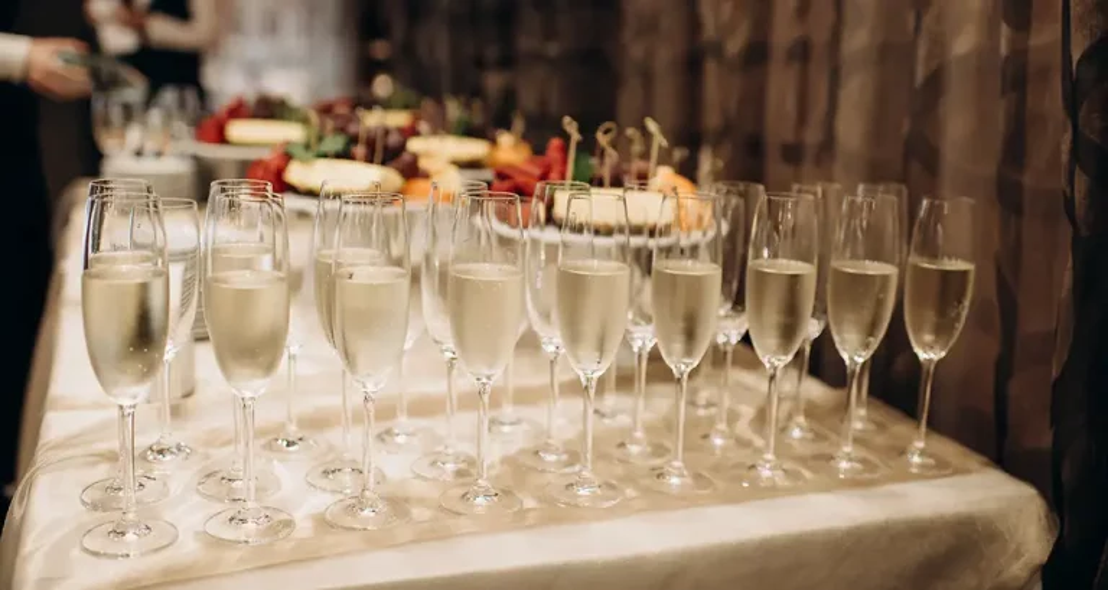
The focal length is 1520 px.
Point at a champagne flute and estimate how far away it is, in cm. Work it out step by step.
Location: (124, 342)
Opposite edges: (124, 195), (130, 556)
Size in the image = sqrt((130 - 124)**2 + (556 - 195)**2) = 361 px
Actual size ~ 22.2 cm
Depth = focal length * actual size / size in the image = 1520 * 22.2 / 361 = 93.5 cm
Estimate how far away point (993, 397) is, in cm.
132.5
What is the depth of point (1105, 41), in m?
1.089
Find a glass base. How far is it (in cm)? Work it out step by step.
Location: (129, 538)
Opposite edges: (81, 543), (176, 534)
Size in the image = sqrt((176 - 81)**2 + (543 - 534)**2) = 95 px
Actual size ~ 5.9 cm
Depth = focal length * actual size / size in the image = 1520 * 5.9 / 95 = 94.4 cm
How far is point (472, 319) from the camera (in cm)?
98.7
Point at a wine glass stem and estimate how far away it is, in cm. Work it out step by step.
Location: (127, 463)
Opposite edges: (123, 528), (127, 406)
Size in the image = sqrt((127 - 123)**2 + (528 - 406)**2) = 122 px
Actual size ~ 7.7 cm
Depth = focal length * actual size / size in the image = 1520 * 7.7 / 122 = 95.9 cm
